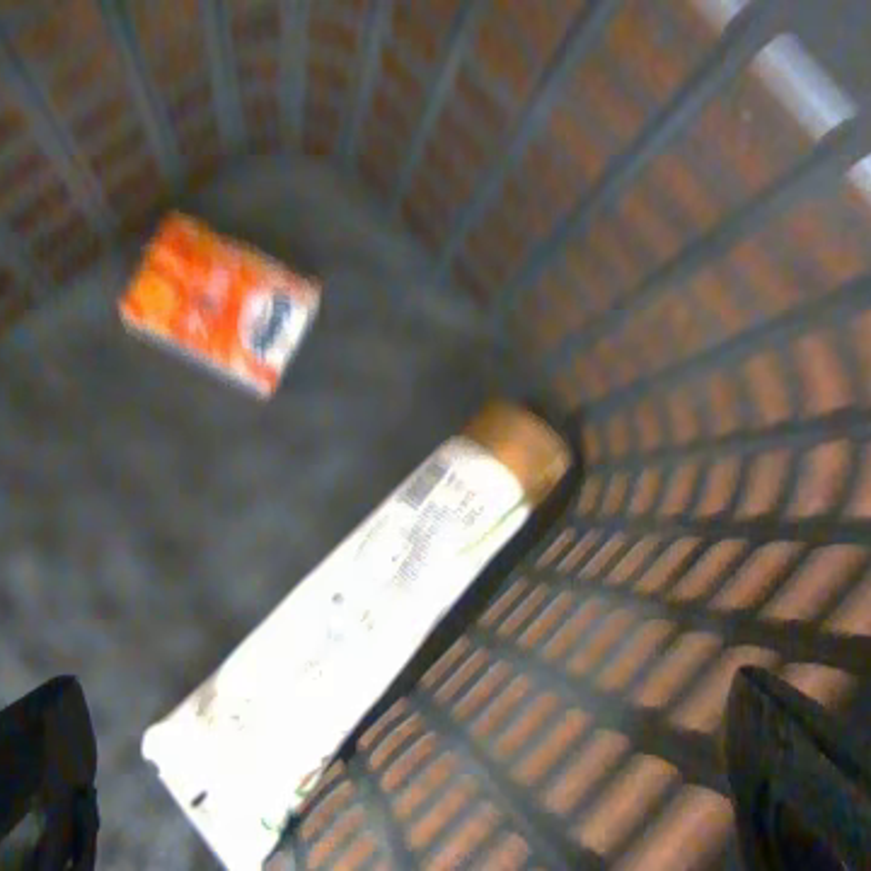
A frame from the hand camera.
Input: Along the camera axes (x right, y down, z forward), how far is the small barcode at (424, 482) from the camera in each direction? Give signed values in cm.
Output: (0.4, 1.9, 33.0)
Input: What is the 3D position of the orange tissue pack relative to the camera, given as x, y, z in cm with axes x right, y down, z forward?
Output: (-8.8, -6.0, 34.4)
